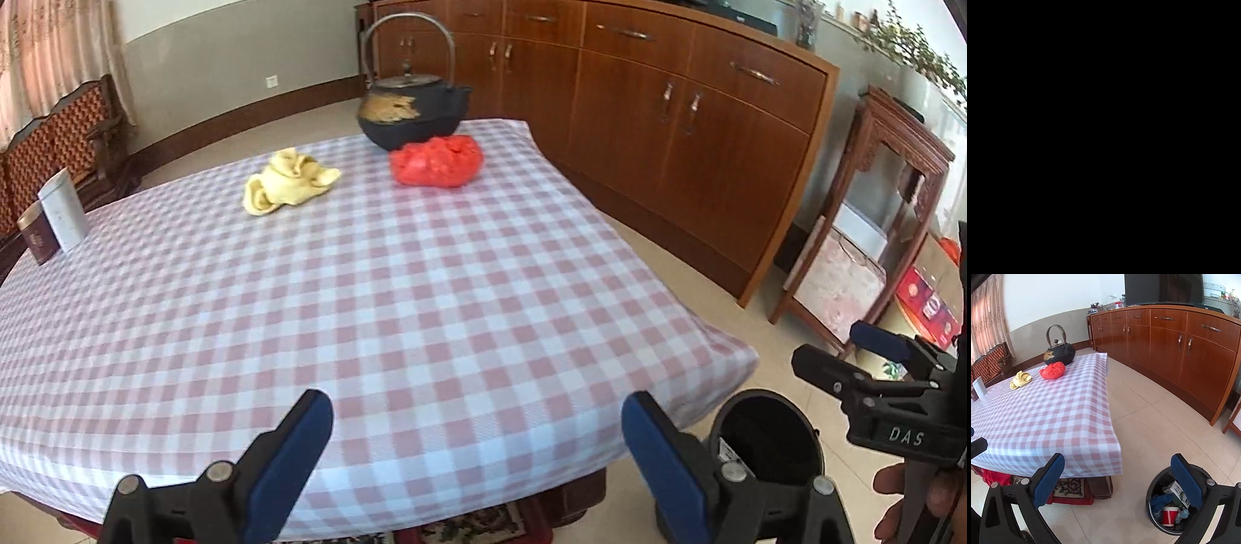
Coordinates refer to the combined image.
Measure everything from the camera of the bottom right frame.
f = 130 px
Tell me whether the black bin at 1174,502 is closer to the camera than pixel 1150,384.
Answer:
yep
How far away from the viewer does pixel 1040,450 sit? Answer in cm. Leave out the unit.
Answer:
19.6
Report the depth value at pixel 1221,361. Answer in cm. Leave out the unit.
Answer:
48.3
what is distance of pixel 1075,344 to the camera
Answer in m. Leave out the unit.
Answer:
2.545
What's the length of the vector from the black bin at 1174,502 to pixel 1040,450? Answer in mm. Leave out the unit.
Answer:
496
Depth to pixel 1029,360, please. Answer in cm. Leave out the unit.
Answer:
230.6
